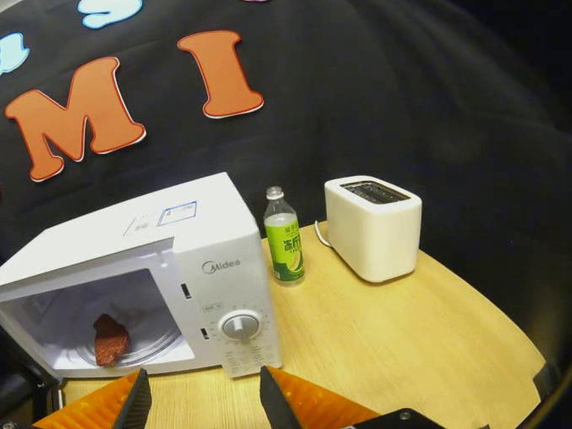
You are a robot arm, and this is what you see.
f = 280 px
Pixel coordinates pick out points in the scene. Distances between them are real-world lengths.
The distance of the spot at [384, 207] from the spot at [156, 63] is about 611 millimeters.
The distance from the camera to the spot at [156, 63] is 518 millimeters.
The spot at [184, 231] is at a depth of 226 millimeters.
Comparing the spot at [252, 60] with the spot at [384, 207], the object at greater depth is the spot at [252, 60].
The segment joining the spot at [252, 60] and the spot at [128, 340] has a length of 750 millimeters.
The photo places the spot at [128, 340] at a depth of 324 millimeters.
